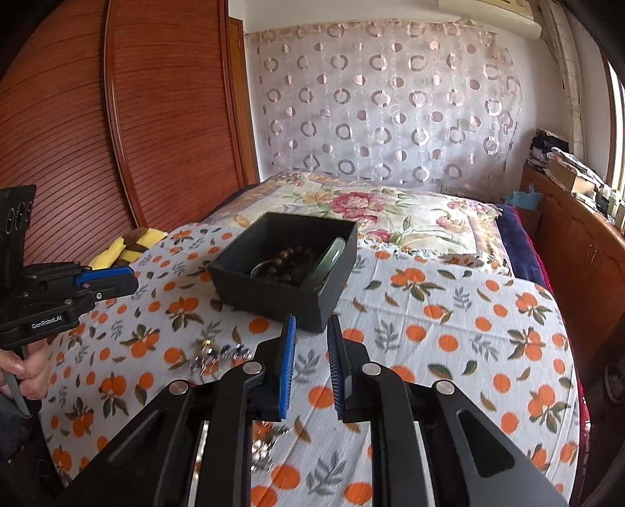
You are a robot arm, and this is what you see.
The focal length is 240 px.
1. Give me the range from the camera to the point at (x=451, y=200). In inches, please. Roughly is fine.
around 43 inches
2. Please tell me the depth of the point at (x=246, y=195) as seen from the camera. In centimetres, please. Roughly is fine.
around 118 centimetres
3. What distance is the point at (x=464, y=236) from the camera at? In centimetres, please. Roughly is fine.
around 82 centimetres
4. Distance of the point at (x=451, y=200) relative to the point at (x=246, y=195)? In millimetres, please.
around 1082 millimetres
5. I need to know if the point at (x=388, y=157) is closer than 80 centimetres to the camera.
nope
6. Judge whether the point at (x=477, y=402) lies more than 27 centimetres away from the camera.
nope
